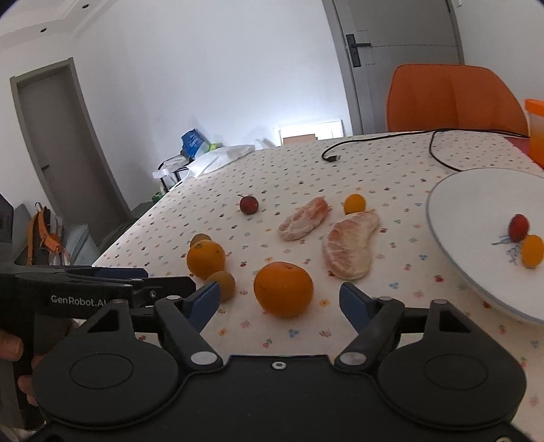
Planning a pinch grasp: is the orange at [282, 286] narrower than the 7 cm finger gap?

yes

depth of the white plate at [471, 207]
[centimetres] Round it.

20

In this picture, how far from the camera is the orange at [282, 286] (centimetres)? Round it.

17

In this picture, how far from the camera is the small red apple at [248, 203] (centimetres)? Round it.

32

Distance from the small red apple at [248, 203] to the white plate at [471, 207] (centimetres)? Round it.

26

